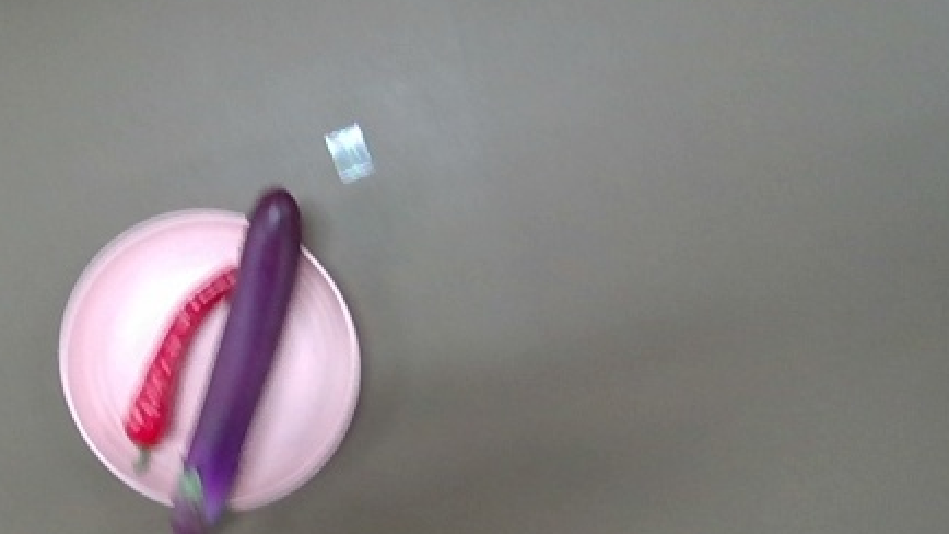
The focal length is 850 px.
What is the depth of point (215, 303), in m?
0.563
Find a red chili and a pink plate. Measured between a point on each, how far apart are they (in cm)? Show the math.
Red chili: pixel (149, 412), depth ≈ 55.6 cm
Pink plate: pixel (130, 292), depth ≈ 57.2 cm
Offset across the image ≈ 8.1 cm
Depth offset = 57.2 − 55.6 = 1.6 cm
Distance = √(offset across the image² + depth offset²) = √(8.1² + 1.6²) = 8.3 cm
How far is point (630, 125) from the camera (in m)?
0.566
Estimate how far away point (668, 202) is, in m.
0.569
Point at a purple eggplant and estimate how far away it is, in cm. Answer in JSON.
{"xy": [270, 254], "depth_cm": 53.0}
